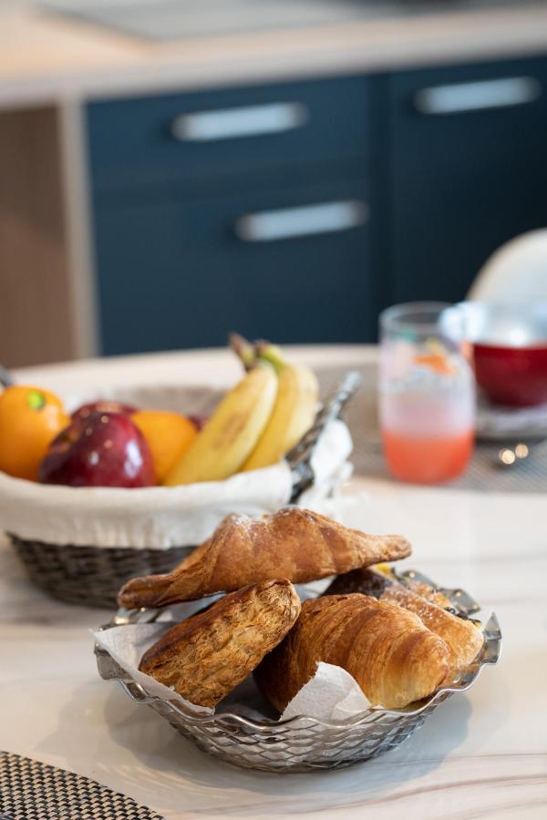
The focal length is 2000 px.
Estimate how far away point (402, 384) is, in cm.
161.1
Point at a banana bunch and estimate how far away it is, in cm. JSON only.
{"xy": [252, 418], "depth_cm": 138.9}
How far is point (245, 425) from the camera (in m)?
1.386
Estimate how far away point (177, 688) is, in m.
1.126
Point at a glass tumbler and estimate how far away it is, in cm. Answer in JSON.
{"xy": [425, 392], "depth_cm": 160.6}
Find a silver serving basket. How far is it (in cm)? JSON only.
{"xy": [303, 729], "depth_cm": 109.2}
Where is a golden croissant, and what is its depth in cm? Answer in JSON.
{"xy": [265, 557], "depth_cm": 117.1}
